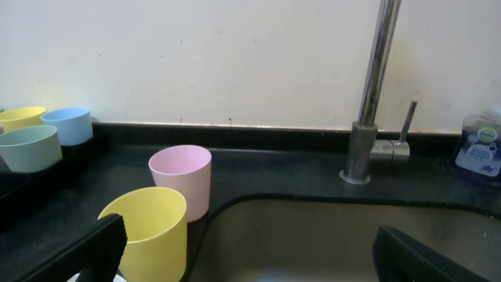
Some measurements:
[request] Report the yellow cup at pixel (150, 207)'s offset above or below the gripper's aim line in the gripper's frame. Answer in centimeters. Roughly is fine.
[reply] down by 11
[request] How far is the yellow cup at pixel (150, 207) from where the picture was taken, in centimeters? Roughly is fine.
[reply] 26
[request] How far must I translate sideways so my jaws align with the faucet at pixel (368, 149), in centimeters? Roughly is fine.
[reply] right by 18
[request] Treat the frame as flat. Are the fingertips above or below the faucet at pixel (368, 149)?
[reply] below
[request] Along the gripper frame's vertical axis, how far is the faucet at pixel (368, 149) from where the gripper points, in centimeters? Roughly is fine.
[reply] down by 12
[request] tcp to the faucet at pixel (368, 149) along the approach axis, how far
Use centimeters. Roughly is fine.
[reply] 28
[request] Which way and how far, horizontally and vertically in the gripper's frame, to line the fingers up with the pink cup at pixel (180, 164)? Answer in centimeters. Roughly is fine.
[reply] left by 10; down by 11
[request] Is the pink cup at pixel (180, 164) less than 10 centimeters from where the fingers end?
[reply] nope
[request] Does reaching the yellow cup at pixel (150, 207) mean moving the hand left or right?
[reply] left
